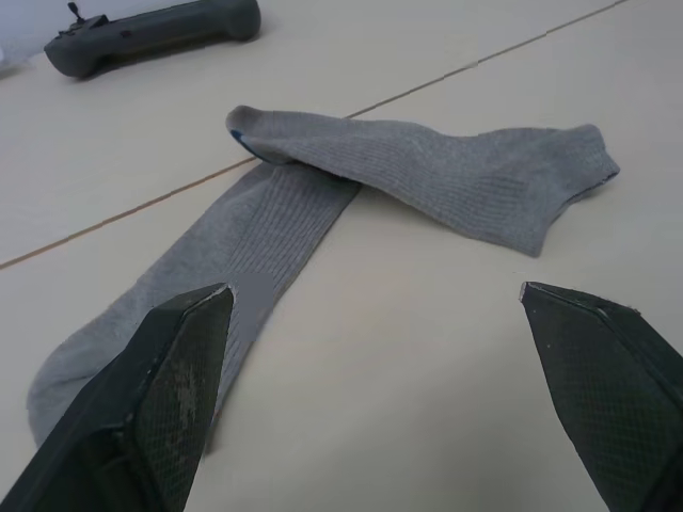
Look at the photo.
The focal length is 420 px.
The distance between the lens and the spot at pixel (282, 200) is 22.5 cm.
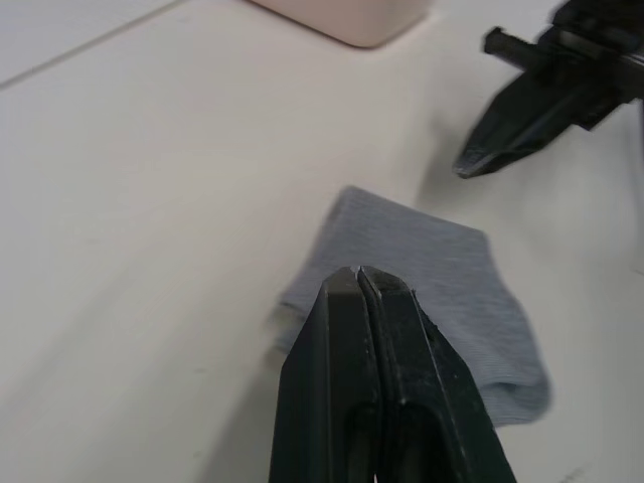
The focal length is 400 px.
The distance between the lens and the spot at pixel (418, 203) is 23.5 cm.
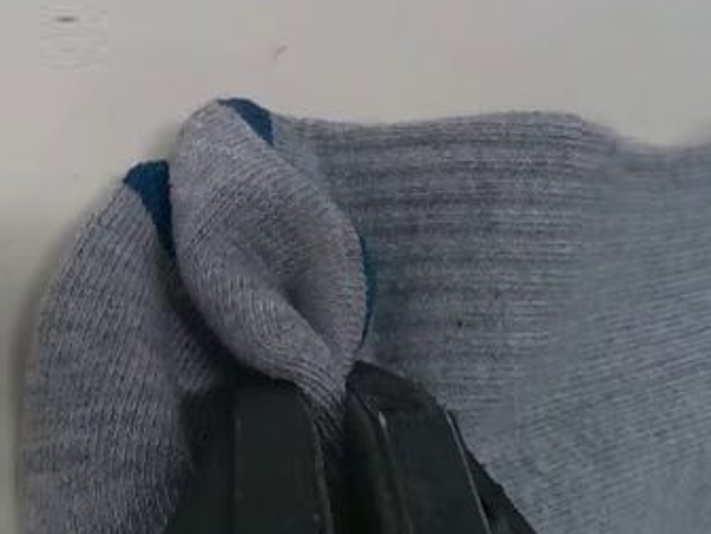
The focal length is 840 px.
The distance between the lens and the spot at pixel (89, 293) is 8.6 cm.
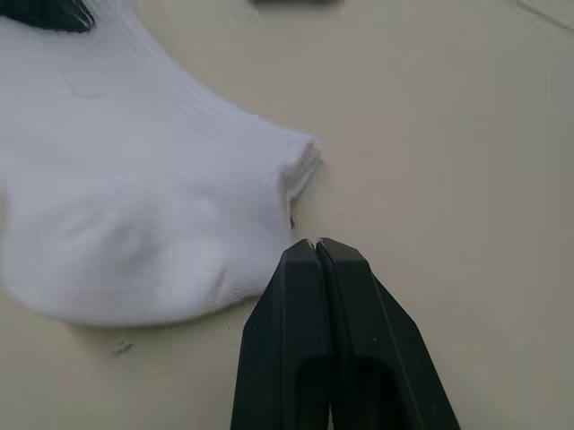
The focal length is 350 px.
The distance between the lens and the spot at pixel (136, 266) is 9.3 cm.
